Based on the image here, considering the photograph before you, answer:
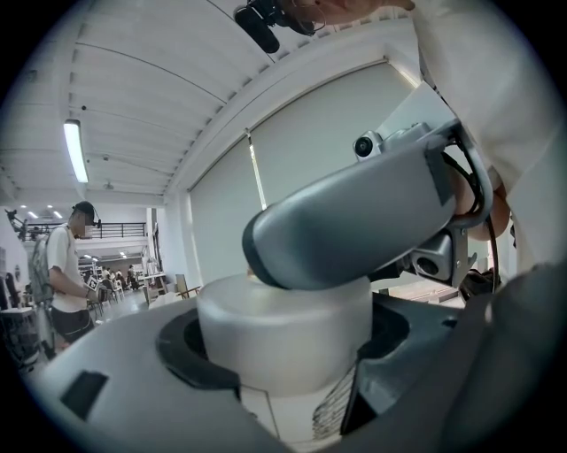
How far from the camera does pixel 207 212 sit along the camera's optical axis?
193.7 cm

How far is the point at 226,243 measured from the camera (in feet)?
5.527

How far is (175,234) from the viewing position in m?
2.264

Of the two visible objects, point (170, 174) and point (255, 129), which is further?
point (170, 174)

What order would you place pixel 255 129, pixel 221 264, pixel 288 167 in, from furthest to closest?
pixel 221 264, pixel 255 129, pixel 288 167

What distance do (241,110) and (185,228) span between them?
215.6 centimetres

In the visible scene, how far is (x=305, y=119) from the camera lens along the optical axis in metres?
1.107

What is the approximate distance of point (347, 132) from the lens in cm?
92.2

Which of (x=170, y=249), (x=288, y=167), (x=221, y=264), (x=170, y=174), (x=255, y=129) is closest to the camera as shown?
(x=288, y=167)

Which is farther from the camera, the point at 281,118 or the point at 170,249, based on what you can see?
the point at 170,249

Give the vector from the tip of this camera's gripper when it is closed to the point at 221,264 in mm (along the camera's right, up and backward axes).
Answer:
(-895, -518, -1642)

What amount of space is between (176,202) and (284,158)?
238.9 cm

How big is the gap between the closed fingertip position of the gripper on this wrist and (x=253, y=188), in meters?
1.442

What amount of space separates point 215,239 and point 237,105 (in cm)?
177.7

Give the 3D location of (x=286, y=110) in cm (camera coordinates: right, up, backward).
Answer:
(2.4, 127.3, -120.8)

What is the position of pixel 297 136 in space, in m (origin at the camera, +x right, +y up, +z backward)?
(0.124, 0.862, -1.159)

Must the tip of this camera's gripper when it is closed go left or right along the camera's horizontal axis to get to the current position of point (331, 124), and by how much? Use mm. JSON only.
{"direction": "right", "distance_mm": 412}

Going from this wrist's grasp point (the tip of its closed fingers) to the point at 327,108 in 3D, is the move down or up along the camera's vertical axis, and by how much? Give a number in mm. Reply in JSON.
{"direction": "up", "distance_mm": 1154}

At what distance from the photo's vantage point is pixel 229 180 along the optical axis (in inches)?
65.43

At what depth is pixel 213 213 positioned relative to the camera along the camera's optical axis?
6.094 feet

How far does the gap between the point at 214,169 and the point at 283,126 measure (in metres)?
1.256

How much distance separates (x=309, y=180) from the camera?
1.114m

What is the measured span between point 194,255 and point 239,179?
1689 millimetres

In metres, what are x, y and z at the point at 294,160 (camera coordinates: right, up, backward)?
(0.095, 0.608, -1.184)

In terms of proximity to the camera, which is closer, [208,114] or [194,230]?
[208,114]

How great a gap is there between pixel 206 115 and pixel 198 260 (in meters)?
2.332

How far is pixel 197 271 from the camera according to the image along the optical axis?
6.925 feet
